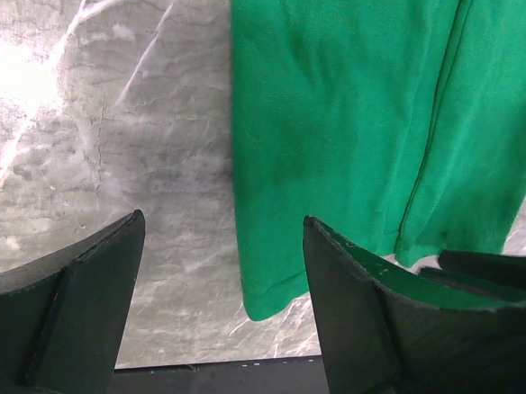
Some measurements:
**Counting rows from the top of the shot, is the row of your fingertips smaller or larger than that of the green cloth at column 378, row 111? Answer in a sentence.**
The row number is larger for the fingertips.

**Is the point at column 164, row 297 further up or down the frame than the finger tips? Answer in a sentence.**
In the frame, the point at column 164, row 297 appears further down.

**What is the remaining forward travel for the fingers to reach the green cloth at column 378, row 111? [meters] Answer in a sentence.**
The forward offset of the green cloth at column 378, row 111 from the gripper's fingertips along the gripper's pointing direction is 0.074 meters.

